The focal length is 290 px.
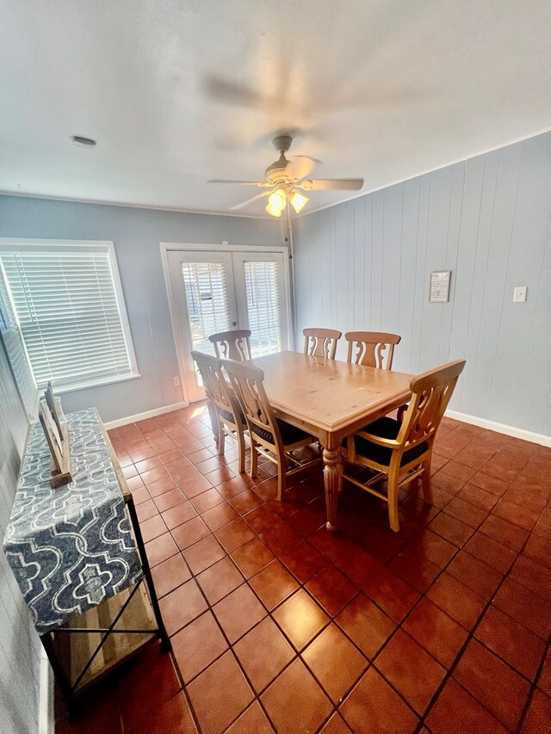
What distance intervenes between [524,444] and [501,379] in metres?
0.57

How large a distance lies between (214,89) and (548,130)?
2294 mm

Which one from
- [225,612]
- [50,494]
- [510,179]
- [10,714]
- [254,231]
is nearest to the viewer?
[10,714]

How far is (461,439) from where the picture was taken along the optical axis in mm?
2570

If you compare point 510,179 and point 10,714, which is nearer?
point 10,714

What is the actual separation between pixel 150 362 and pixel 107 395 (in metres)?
0.57

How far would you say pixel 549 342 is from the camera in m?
2.24

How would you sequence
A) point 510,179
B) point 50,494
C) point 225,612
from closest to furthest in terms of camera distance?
point 50,494 → point 225,612 → point 510,179

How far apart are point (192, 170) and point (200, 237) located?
1266 mm

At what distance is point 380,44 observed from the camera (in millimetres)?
1194

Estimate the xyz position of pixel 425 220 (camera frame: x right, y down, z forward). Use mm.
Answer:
(1444, -1406, 2777)

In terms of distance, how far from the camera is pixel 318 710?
99cm

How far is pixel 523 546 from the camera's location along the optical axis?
1.53 meters

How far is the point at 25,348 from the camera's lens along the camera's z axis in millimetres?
2676

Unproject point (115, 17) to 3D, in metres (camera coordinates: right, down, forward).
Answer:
(-0.56, -1.22, 1.01)

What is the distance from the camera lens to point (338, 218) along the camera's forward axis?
354 cm

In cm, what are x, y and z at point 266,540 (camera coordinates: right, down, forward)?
(-5, 101, 168)

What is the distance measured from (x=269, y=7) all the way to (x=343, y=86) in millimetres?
564

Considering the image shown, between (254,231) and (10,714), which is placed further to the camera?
(254,231)

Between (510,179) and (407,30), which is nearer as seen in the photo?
(407,30)

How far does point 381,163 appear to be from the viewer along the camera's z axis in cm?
241

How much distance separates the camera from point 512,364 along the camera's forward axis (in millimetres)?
2459

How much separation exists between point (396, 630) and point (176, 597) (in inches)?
40.0
